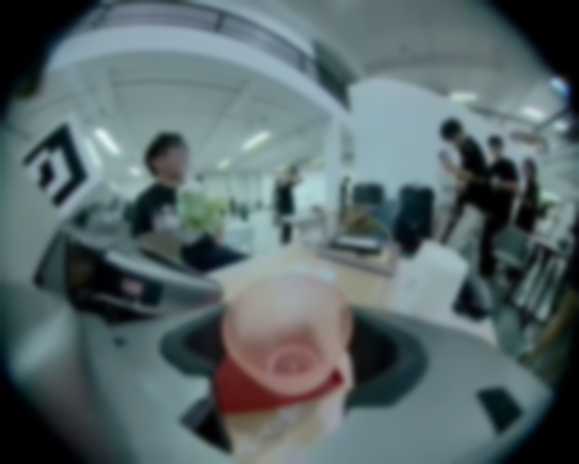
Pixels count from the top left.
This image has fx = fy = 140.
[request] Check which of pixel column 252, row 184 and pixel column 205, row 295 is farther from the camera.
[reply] pixel column 252, row 184
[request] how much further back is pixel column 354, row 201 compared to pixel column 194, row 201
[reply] 198.1 cm
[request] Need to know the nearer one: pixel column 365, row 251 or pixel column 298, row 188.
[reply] pixel column 365, row 251
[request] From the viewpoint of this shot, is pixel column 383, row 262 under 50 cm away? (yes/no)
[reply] yes
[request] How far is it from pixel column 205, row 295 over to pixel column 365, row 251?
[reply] 37.4 cm
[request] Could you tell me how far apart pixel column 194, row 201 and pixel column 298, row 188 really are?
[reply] 529.1 cm
